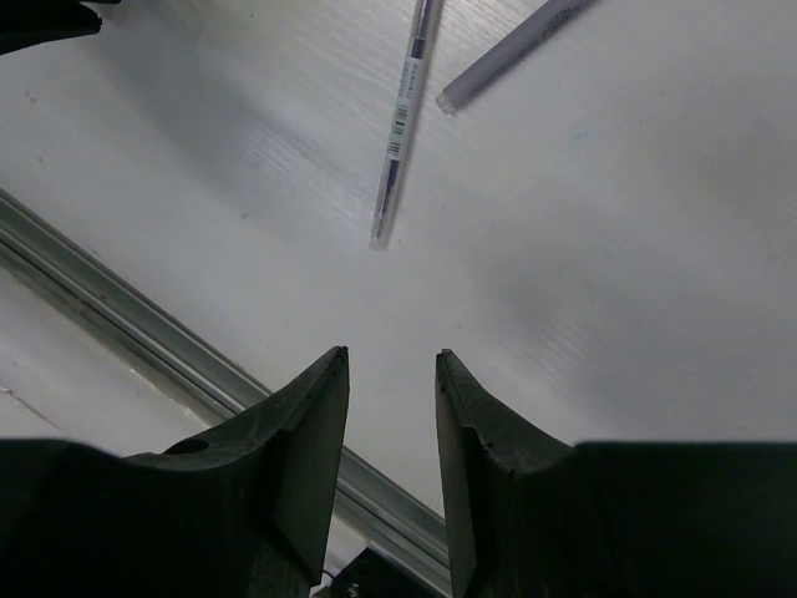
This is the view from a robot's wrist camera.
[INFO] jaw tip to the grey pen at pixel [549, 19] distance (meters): 0.160
